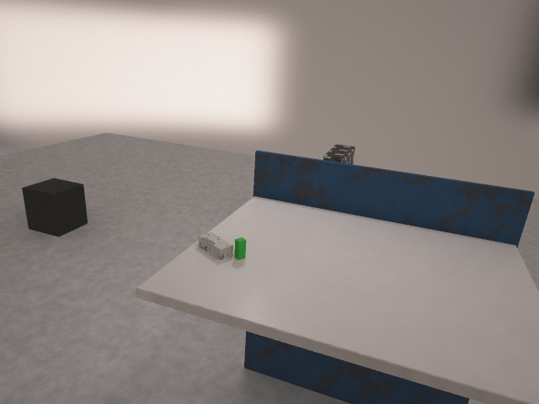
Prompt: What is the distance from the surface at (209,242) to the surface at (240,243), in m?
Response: 0.10

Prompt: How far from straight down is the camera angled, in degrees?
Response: 69

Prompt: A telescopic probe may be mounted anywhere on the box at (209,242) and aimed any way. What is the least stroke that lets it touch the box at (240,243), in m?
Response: 0.01

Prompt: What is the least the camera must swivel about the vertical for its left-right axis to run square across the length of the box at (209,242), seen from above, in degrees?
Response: 45

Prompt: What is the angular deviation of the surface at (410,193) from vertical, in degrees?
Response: 0

